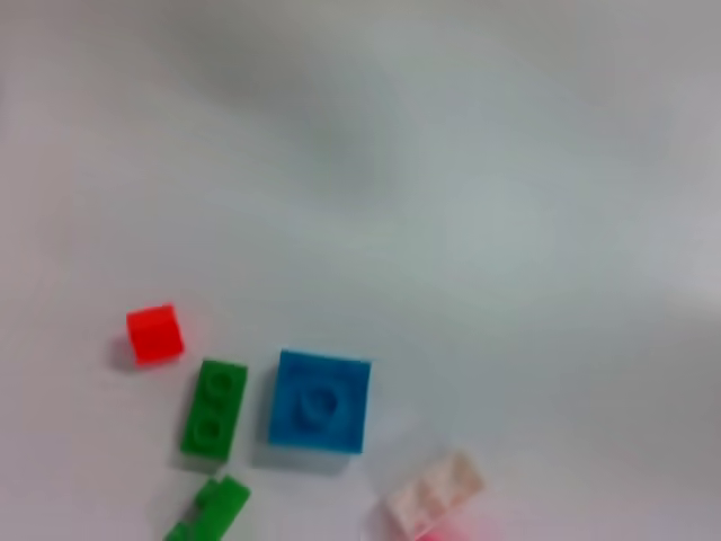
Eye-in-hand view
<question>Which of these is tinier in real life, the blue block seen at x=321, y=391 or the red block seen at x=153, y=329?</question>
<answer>red block</answer>
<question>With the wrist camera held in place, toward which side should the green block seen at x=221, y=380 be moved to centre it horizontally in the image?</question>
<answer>right</answer>
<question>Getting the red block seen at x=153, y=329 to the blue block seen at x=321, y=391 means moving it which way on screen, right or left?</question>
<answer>right</answer>
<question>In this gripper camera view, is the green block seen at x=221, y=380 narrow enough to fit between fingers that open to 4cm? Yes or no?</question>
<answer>yes</answer>
